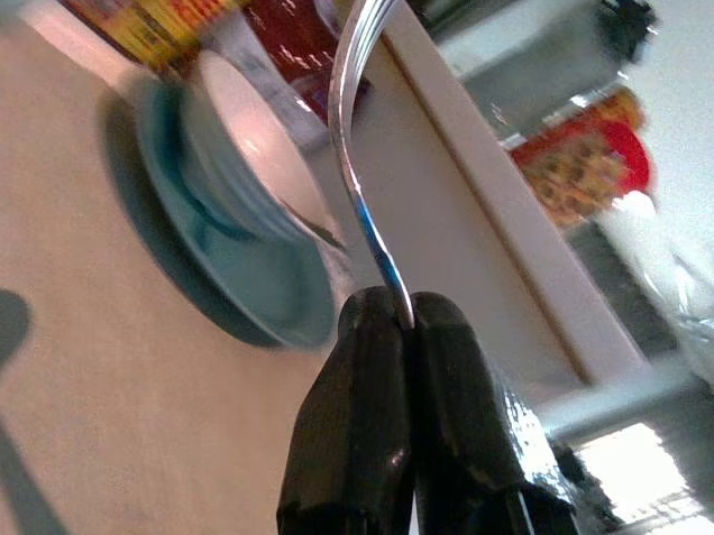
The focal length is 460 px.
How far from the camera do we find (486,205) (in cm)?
43.1

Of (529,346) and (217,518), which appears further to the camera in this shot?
(529,346)

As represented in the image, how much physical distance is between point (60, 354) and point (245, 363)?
12.4 cm

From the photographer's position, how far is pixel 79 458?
162 mm

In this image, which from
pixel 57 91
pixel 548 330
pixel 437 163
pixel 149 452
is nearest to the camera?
pixel 149 452

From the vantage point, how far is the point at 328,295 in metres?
0.42

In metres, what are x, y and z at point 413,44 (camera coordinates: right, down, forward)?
(0.060, -0.236, 0.480)

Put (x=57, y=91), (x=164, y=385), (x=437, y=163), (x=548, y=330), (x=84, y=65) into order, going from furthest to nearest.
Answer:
1. (x=437, y=163)
2. (x=548, y=330)
3. (x=84, y=65)
4. (x=57, y=91)
5. (x=164, y=385)

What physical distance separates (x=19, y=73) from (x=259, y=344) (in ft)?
0.67

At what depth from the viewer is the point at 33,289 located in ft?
0.59

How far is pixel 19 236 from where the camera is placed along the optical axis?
0.610 feet

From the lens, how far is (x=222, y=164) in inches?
11.11

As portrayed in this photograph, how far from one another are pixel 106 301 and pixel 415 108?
0.39m

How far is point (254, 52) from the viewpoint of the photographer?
38.5 centimetres

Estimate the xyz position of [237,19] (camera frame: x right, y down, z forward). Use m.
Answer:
(-0.098, -0.203, 0.372)

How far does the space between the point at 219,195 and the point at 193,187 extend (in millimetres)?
21

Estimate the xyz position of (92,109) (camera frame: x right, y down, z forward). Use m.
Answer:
(-0.160, -0.096, 0.275)

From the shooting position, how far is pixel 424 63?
46.9 centimetres

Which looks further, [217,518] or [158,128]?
[158,128]

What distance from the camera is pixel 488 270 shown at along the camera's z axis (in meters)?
0.42

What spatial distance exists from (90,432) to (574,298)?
0.34 meters

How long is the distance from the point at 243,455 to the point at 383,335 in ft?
0.67

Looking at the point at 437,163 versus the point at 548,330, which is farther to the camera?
the point at 437,163
